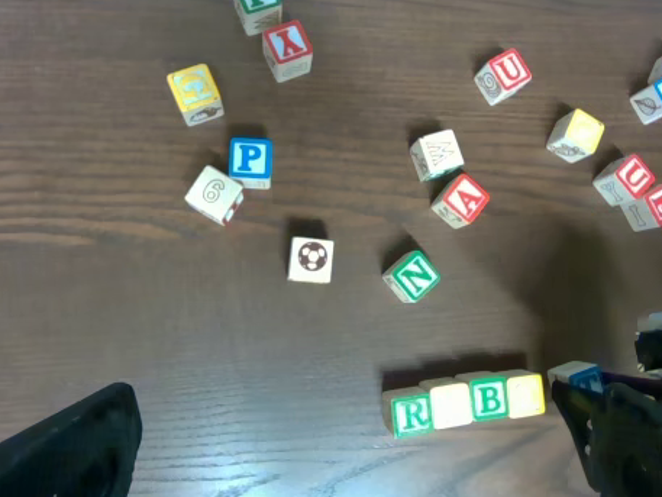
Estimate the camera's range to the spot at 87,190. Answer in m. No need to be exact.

0.36 metres

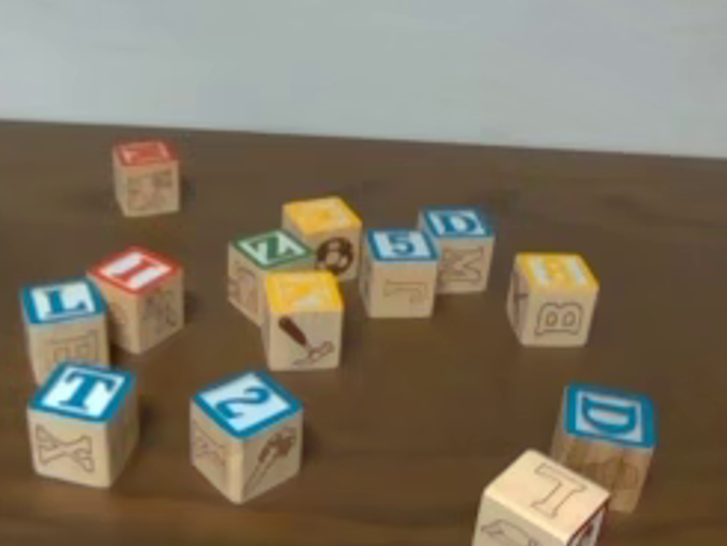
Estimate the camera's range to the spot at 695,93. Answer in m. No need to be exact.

0.62 metres

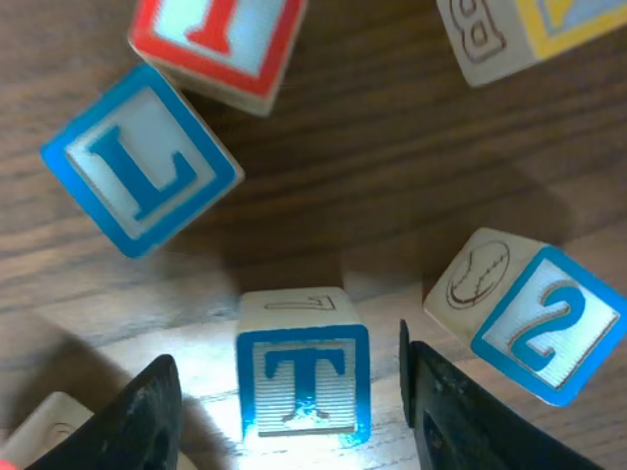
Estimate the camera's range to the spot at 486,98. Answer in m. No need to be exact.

0.13 metres

